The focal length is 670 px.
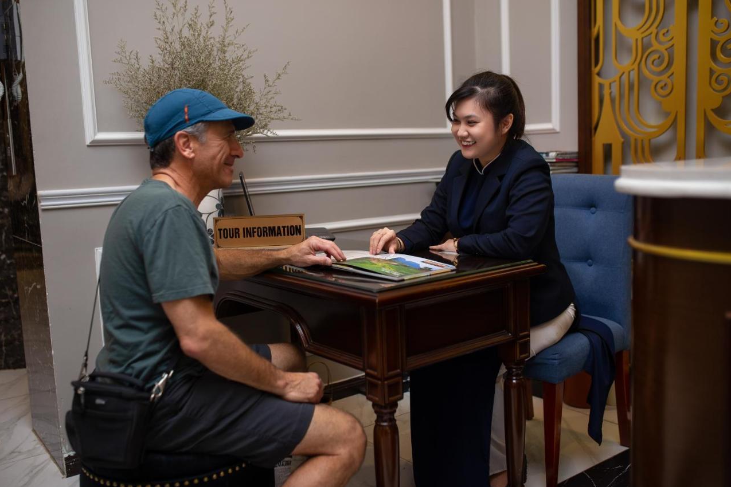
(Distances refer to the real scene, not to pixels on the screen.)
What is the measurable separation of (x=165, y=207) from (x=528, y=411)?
2.07 meters

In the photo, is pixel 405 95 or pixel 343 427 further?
pixel 405 95

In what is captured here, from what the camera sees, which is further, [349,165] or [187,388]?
[349,165]

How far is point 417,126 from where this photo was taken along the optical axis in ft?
11.2

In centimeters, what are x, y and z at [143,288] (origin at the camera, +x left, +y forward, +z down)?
(50, 149, 10)

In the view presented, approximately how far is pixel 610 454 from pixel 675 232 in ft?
6.02

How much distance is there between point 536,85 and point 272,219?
1.86 metres

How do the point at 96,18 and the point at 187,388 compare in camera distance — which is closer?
the point at 187,388

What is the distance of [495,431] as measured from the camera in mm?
2330

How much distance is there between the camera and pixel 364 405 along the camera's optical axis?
3131 millimetres

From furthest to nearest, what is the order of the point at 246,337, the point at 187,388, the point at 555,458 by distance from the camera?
the point at 246,337
the point at 555,458
the point at 187,388

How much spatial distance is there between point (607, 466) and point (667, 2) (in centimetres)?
196

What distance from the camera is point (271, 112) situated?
9.24 ft

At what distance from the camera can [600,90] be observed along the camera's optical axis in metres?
3.22

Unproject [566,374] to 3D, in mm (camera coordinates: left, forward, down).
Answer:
(-653, 2176, 428)

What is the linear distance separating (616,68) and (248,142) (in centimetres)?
176

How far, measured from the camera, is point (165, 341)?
1529mm

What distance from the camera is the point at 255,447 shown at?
1.56 m

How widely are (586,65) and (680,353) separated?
8.15 ft

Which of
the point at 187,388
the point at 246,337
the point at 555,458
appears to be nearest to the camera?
the point at 187,388

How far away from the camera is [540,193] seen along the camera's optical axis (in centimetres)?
207

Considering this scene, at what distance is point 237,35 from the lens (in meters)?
2.74

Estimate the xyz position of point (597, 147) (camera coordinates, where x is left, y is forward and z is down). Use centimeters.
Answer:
(-112, 324, -47)
